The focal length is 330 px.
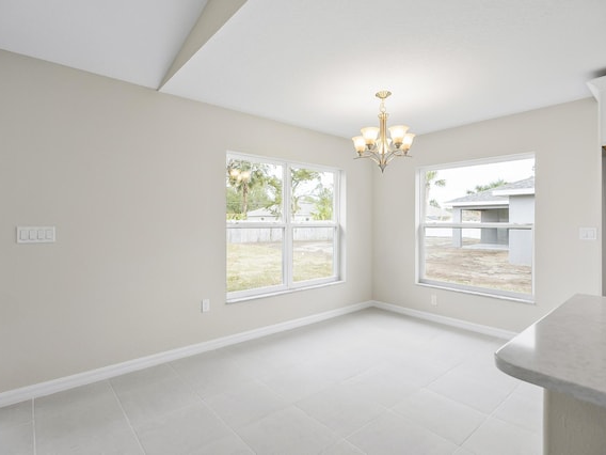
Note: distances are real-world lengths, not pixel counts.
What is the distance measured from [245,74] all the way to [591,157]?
3.30 meters

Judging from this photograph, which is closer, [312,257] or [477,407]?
[477,407]

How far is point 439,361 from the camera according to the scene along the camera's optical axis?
10.2 feet

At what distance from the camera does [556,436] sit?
0.84 m

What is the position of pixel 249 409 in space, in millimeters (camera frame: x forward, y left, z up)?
(2281, 377, -1263)

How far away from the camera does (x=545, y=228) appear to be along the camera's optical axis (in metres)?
3.53

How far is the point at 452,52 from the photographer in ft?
7.72

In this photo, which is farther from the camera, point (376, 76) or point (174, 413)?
point (376, 76)

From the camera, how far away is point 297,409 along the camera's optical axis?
2.29m

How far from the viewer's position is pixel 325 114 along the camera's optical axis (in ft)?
12.0

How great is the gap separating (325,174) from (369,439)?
3.28 metres

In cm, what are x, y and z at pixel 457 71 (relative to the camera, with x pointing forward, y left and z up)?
(263, -120, 122)

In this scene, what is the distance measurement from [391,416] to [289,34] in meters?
2.59

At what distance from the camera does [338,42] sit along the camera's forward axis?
87.0 inches

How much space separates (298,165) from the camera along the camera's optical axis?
417cm

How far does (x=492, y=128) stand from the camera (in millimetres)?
3850

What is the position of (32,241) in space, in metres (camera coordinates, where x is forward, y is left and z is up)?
(2.40, 2.02, -0.11)

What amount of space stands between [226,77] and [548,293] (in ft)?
12.5

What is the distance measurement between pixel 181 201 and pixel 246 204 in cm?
79

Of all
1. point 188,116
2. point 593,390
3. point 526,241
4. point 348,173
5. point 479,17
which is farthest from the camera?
point 348,173

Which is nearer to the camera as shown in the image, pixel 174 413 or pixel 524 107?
pixel 174 413

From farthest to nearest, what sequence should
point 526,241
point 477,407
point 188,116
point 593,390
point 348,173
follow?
1. point 348,173
2. point 526,241
3. point 188,116
4. point 477,407
5. point 593,390

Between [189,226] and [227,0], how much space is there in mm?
1945
